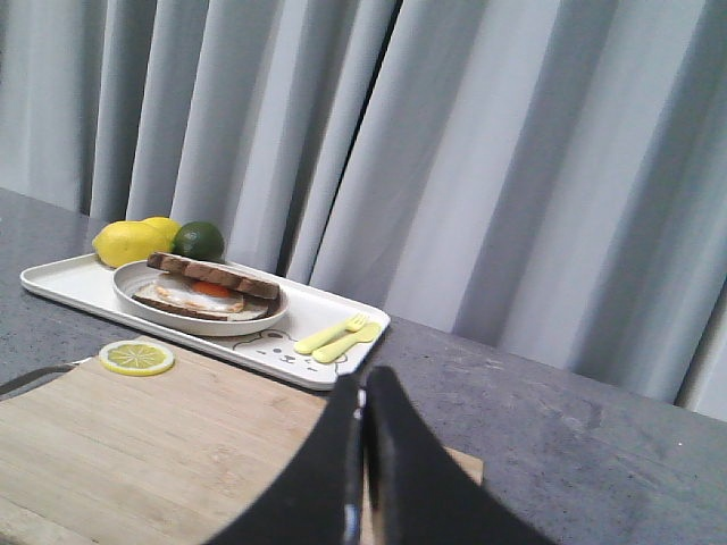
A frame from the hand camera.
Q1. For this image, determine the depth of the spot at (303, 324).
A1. 69.1 cm

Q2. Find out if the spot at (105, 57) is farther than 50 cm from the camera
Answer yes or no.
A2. yes

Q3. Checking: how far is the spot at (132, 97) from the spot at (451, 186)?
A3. 53.0 cm

